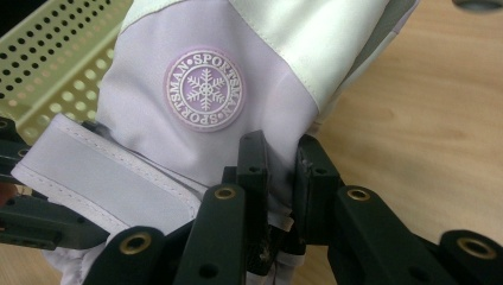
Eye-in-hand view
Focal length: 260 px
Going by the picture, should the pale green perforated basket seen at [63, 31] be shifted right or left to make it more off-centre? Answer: Left.
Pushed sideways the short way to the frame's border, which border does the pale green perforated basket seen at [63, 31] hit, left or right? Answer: Left.
